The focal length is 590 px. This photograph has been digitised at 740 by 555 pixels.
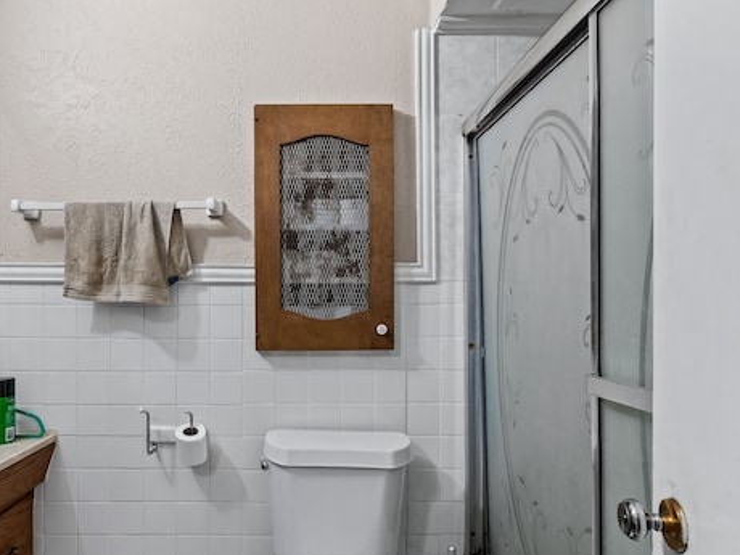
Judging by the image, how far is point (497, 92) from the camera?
142 cm

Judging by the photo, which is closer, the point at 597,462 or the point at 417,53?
the point at 597,462

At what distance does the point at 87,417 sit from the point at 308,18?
4.47 ft

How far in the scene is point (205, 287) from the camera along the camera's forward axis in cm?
174

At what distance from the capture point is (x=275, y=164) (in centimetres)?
172

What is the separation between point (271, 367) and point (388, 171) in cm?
67

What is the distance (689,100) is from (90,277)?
1532 mm

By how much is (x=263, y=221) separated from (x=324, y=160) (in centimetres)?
25

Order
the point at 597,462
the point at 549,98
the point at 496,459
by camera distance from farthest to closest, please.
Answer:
the point at 496,459 > the point at 549,98 > the point at 597,462

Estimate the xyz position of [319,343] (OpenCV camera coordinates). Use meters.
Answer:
(-0.15, 0.19, 1.70)

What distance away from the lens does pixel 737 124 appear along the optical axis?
1.79ft

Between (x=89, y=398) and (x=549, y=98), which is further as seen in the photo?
(x=89, y=398)

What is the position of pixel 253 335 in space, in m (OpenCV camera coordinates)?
(-0.35, 0.17, 1.74)

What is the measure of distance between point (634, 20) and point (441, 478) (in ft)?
4.33

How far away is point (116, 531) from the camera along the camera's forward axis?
1704mm

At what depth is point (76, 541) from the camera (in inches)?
66.9

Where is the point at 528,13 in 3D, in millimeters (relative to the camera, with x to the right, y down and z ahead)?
(450, -749, 1717)

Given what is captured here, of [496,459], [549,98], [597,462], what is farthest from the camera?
[496,459]

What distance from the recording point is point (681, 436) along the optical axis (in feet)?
2.05

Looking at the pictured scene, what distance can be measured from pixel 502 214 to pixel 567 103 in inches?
16.1

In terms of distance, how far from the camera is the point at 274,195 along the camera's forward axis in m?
1.71

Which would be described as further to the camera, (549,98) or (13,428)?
(13,428)

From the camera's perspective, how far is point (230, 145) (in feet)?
5.80
